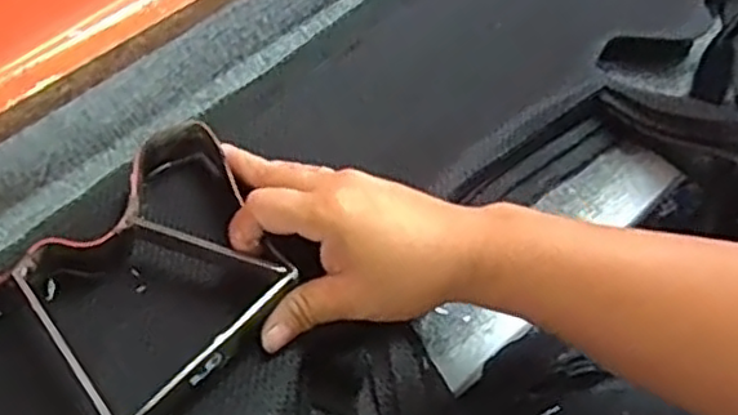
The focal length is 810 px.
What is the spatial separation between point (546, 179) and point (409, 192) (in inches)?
6.05

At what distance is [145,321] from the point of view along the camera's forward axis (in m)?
0.427

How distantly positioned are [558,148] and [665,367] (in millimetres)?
197

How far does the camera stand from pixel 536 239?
399mm

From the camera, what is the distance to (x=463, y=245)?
39.8 centimetres

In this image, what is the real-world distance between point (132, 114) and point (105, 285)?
0.504ft

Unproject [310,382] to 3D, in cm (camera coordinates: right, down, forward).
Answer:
(-3.4, 9.6, 44.3)

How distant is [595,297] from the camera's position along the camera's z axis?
0.388 meters

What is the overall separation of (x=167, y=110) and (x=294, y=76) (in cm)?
9.2

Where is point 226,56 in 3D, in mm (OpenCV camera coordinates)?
(-105, -110, 579)

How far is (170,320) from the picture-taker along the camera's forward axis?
16.89 inches

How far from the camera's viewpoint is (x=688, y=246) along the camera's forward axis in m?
0.383

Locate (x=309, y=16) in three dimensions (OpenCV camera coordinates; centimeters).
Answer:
(-4.8, -14.5, 61.4)

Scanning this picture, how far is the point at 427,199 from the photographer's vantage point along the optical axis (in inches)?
16.63

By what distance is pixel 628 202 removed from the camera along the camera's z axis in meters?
0.548

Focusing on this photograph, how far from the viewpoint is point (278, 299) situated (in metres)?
0.416
